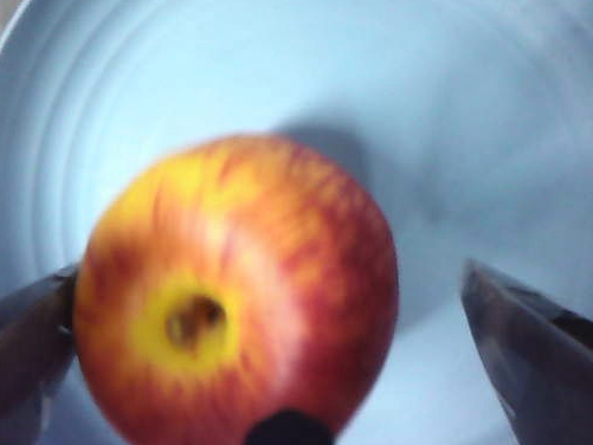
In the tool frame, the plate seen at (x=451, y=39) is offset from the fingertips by 47 millimeters right, 53 millimeters up and 35 millimeters forward.
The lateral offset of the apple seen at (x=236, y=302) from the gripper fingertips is 8 millimeters left.
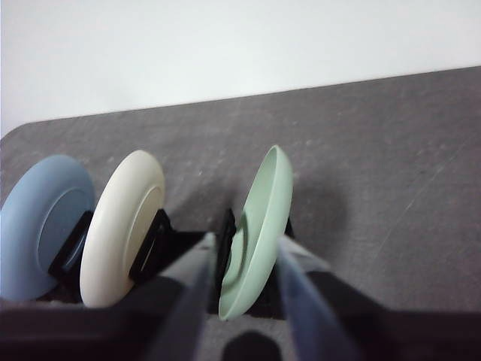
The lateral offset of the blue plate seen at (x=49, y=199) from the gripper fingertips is 243 millimeters left.
